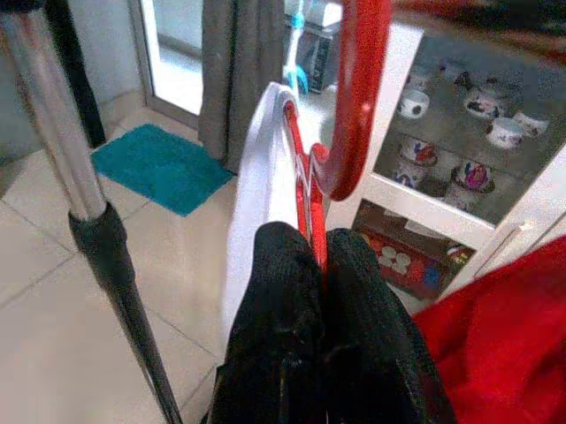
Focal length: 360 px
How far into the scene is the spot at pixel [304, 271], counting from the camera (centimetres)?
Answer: ~7.3 cm
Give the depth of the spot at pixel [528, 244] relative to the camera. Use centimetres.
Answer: ~61.2 cm
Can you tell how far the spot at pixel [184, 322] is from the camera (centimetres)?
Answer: ~91.1 cm
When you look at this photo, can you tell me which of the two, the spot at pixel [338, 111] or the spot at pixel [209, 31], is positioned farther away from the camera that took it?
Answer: The spot at pixel [209, 31]
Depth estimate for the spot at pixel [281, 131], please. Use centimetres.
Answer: ~17.0 cm
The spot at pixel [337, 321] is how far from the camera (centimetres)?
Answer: ~6.6 cm
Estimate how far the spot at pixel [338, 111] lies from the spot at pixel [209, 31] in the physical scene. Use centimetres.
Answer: ~97.7 cm
